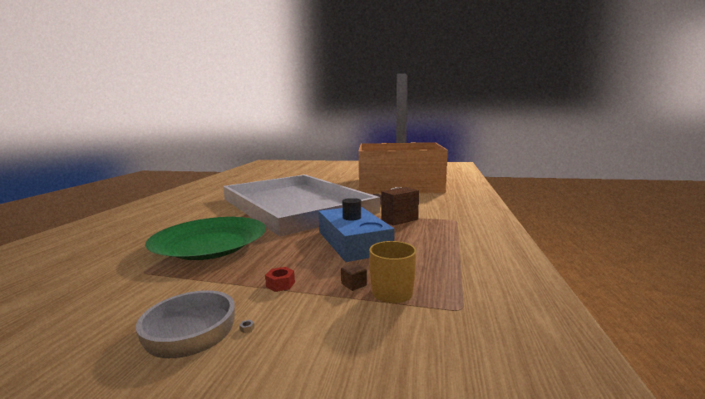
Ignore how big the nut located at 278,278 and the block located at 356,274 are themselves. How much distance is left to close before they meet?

0.061 metres

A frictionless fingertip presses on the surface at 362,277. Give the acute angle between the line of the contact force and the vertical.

90°

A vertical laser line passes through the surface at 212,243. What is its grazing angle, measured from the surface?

90°

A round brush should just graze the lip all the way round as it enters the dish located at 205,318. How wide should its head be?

0.082 metres

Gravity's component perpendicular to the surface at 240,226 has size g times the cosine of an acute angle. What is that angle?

28°

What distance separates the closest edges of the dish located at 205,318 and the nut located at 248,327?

0.008 metres

